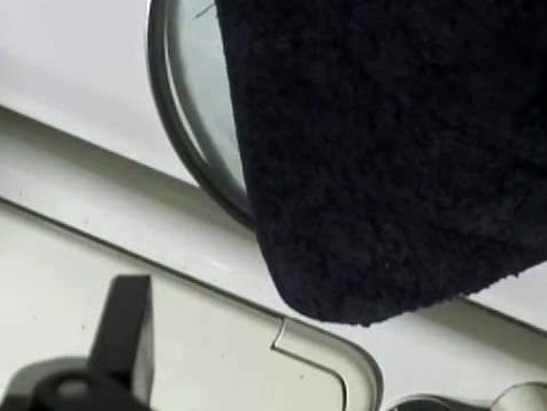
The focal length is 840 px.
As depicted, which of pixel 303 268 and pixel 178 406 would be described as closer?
pixel 303 268

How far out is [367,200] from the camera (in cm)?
34.1

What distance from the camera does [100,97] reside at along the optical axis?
13.57 inches

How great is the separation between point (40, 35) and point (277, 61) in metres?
0.10

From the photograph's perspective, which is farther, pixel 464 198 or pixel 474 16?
pixel 464 198

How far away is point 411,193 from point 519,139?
0.04 m

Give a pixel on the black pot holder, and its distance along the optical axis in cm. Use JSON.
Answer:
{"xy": [462, 104], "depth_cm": 32.0}

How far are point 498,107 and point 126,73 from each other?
145 millimetres

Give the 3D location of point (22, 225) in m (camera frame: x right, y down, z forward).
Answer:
(-0.110, 0.009, 0.364)

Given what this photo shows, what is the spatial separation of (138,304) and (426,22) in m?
0.20

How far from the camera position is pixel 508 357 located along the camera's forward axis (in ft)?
1.30

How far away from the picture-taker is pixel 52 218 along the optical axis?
0.37 meters

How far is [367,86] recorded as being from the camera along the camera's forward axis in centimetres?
31.9

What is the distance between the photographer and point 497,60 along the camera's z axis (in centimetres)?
31.2

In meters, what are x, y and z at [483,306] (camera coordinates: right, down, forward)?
(0.098, 0.047, 0.401)

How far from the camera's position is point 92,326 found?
0.39 m

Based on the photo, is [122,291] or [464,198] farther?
[464,198]

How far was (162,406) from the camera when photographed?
1.351ft
